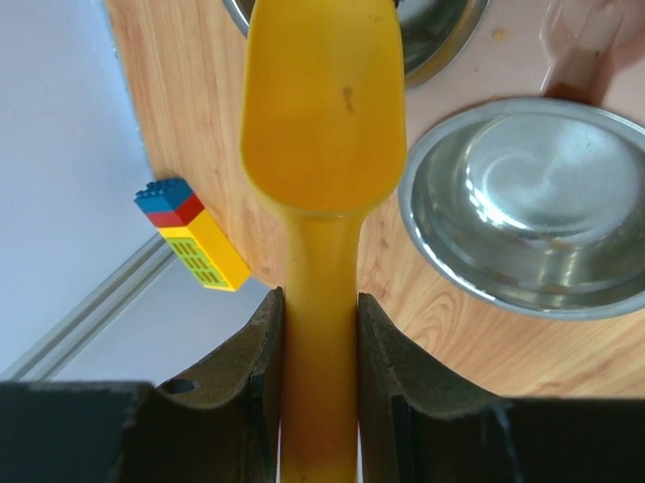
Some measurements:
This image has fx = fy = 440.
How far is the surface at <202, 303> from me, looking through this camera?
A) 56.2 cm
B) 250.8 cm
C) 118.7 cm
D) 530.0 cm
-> A) 56.2 cm
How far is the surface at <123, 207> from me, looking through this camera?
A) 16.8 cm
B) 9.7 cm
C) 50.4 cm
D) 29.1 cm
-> C) 50.4 cm
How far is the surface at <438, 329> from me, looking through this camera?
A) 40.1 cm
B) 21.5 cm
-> A) 40.1 cm
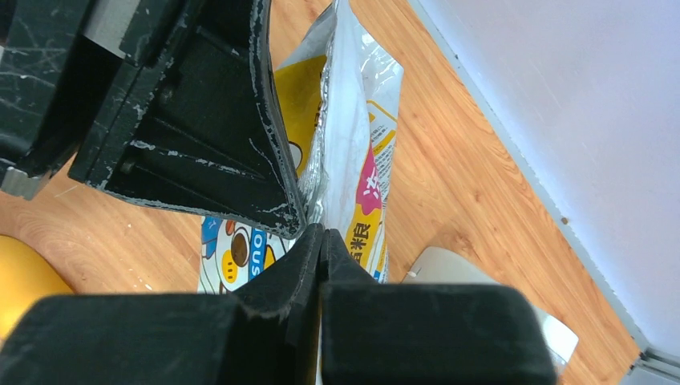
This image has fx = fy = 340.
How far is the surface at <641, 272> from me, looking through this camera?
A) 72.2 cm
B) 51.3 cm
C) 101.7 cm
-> B) 51.3 cm
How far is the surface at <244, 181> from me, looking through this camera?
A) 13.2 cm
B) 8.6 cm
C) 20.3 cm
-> A) 13.2 cm
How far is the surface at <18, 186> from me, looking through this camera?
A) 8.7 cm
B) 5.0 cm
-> A) 8.7 cm
